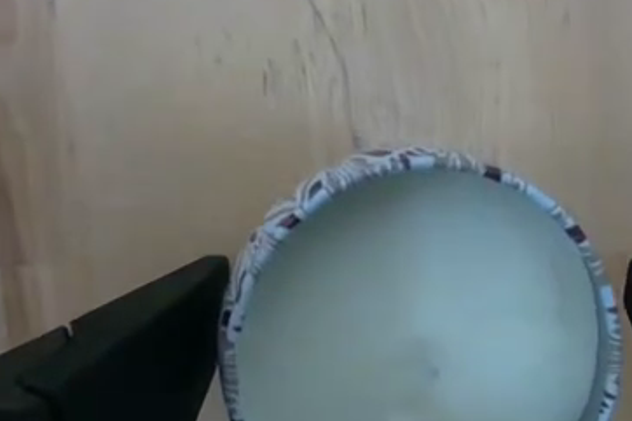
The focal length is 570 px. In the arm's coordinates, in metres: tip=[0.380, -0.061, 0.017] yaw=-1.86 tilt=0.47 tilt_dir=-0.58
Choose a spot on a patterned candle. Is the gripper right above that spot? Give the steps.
Patterned candle: at (421, 325)
Going straight down, the gripper lands at: (432, 279)
Offset right in the picture ~ -0.002 m
Offset up in the picture ~ -0.009 m
Picture right, in the arm's axes = (cos(yaw), sin(yaw)) = (cos(-1.86), sin(-1.86)) = (-0.285, -0.958)
Picture up, in the arm's axes = (-sin(yaw), cos(yaw)) = (0.958, -0.285)
Move = offset right * picture right + offset up * picture up = -0.002 * (-0.285, -0.958) + (-0.009) * (0.958, -0.285) = (-0.008, 0.004) m
Target = tip + move = (0.380, -0.061) + (-0.008, 0.004) = (0.372, -0.057) m
Length of the move = sqrt((-0.008)**2 + 0.004**2) = 0.009 m
Lined up (within 0.02 m)? 0.009 < 0.02, so yes
